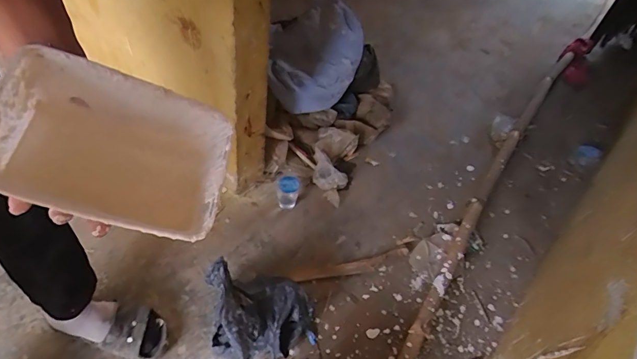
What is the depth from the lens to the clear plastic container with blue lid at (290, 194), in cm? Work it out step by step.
Opposite edges: (288, 175), (288, 209)
Real size parallel to the image plane ≈ 9.3 cm
Apparent size = 209 - 175 = 34 px
Focal length ≈ 400 px
Depth = focal length · real size / apparent size = 400 · 9.3 / 34 = 109.4 cm
